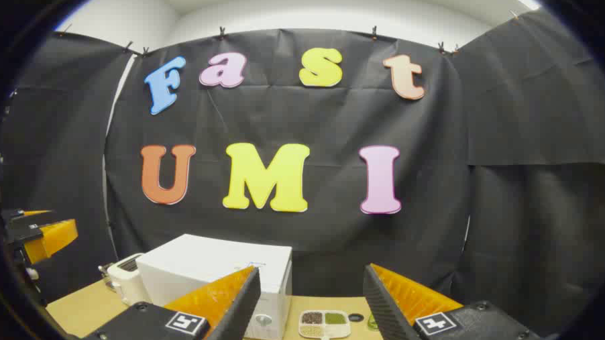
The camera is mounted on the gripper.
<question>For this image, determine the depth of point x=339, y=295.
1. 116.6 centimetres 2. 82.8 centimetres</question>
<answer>2</answer>
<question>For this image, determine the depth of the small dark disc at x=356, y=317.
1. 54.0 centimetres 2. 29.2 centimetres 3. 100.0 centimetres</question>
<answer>1</answer>
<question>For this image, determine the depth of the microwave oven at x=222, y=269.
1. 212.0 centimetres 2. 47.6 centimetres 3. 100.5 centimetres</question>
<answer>2</answer>
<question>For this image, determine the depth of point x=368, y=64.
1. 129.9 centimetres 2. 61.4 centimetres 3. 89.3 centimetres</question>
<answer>3</answer>
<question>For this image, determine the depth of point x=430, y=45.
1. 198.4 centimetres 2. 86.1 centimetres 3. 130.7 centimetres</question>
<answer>2</answer>
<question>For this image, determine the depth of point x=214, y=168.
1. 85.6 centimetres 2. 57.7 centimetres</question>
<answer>1</answer>
